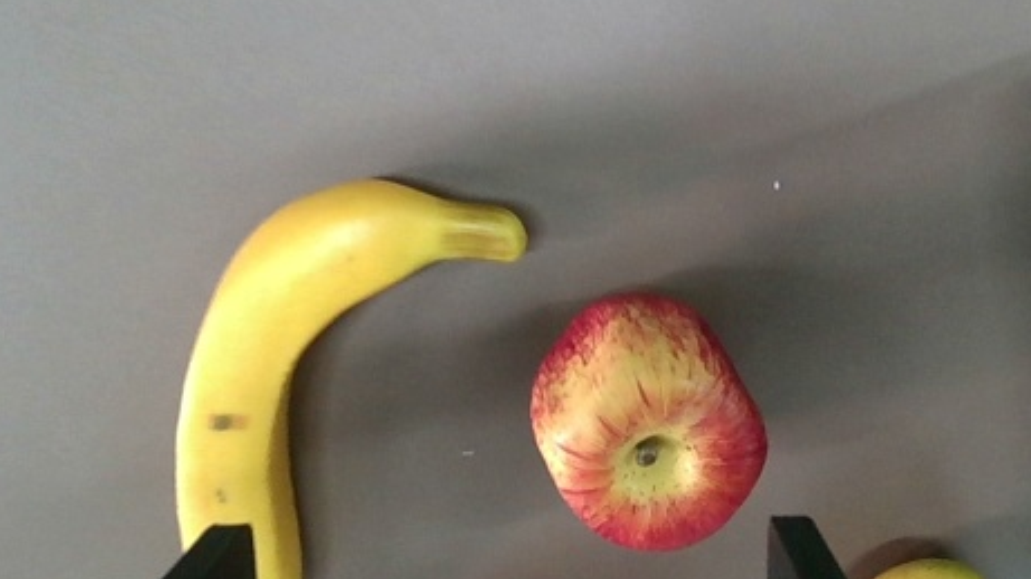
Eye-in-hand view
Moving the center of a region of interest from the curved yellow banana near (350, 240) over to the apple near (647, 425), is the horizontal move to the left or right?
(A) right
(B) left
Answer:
(A)
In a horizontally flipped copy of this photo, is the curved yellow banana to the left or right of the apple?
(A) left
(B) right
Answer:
(B)
